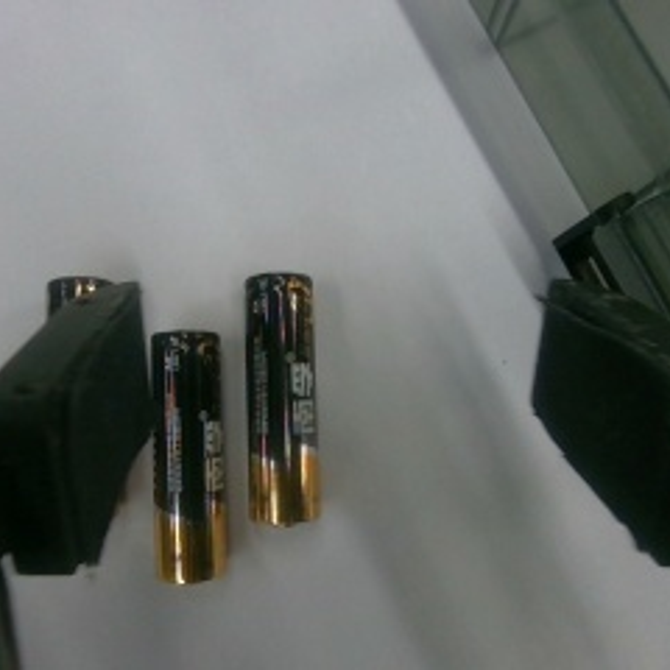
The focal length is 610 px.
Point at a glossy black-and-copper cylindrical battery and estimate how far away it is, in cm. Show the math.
Location: (185, 350)
Opposite edges: (186, 330), (191, 581)
Span in pixels = √((191 − 186)² + (581 − 330)²) = 251 px
True span ≈ 4.8 cm
Distance = focal length × true span ÷ span in pixels = 610 × 4.8 ÷ 251 = 11.7 cm
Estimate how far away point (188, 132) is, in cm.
13.6
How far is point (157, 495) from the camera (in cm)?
11.7
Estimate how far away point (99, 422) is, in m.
0.08
